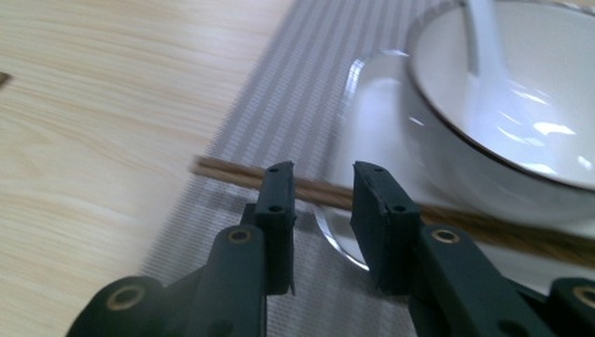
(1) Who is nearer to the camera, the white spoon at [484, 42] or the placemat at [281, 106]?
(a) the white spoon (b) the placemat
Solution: a
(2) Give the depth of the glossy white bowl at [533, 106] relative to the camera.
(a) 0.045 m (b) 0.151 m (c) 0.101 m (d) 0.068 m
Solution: b
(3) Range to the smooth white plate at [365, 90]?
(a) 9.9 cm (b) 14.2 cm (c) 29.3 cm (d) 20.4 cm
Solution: d
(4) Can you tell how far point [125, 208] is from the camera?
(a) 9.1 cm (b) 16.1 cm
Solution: b
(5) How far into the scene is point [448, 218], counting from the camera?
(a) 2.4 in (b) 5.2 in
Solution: b
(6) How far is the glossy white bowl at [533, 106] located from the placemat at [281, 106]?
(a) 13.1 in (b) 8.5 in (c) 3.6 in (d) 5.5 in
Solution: d
